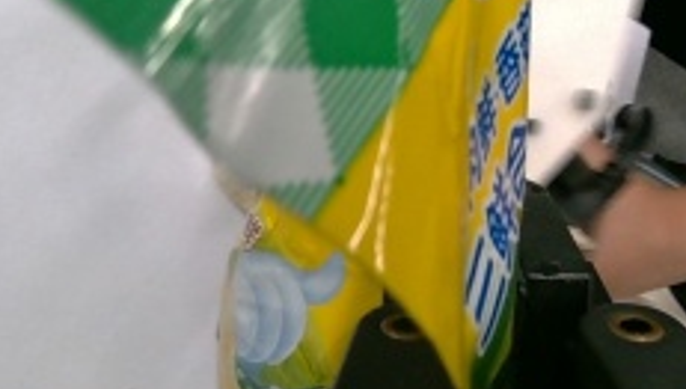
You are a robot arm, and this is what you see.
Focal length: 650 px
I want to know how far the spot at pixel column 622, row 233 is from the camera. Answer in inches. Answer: Depth: 11.6 inches.
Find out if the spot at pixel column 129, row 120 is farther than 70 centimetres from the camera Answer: no
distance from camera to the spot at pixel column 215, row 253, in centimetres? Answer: 31.7 centimetres or so.
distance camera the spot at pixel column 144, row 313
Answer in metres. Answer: 0.293 metres or so.
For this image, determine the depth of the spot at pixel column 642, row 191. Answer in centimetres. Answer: Approximately 30.1 centimetres.
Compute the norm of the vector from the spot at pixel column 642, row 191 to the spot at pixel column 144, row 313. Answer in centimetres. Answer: Straight line: 23.9 centimetres.
